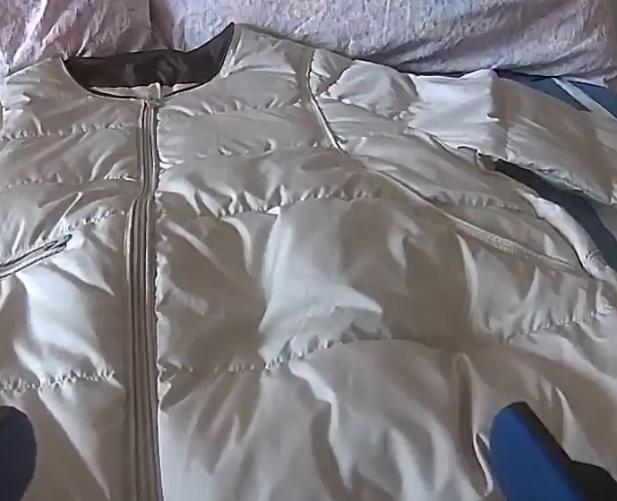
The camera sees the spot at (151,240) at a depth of 0.282 m.
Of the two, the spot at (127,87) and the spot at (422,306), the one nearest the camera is the spot at (422,306).
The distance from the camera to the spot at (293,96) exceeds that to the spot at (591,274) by 0.195 m.
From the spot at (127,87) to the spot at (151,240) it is 0.310 m.
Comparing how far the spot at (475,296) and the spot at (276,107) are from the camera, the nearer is the spot at (475,296).
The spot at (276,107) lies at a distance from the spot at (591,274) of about 0.296 m.
